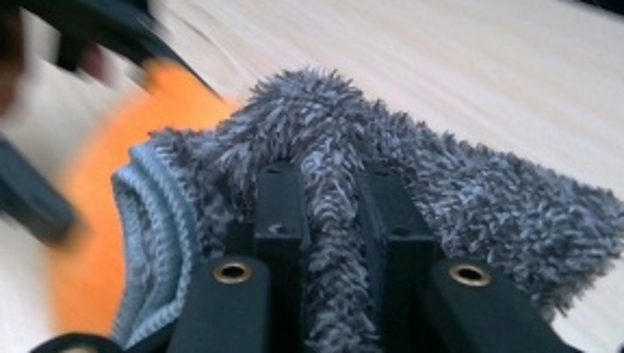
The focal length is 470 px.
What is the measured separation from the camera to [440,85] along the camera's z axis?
1.214 ft

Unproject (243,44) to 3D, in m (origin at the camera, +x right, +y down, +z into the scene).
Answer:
(-0.061, -0.117, 0.410)

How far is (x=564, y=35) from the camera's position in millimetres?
439

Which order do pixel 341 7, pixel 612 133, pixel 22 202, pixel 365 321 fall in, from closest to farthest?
pixel 365 321, pixel 22 202, pixel 612 133, pixel 341 7

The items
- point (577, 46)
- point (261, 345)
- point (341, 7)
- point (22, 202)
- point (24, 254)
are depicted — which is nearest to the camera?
point (261, 345)

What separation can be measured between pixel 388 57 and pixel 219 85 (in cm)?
14.4

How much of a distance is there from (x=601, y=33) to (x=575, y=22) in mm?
26

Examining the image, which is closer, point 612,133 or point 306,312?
point 306,312

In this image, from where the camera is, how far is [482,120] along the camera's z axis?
339mm

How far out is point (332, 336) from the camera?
77 millimetres

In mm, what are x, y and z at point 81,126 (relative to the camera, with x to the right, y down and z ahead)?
(-162, -35, 317)

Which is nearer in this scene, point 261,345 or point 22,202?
point 261,345

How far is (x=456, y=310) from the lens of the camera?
62 millimetres

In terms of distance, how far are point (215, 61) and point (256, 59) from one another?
0.034 m

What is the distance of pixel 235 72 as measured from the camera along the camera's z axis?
1.233 ft

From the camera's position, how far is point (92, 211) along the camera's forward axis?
0.456 feet

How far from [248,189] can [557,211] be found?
0.062m

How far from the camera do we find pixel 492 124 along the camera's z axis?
13.18 inches

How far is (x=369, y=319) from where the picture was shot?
0.080 metres

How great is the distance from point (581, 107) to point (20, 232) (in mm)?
380

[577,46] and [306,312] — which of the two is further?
[577,46]

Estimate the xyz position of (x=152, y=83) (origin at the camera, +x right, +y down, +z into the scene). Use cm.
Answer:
(-6.1, -3.6, 17.5)

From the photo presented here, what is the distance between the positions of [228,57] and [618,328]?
1.041 ft
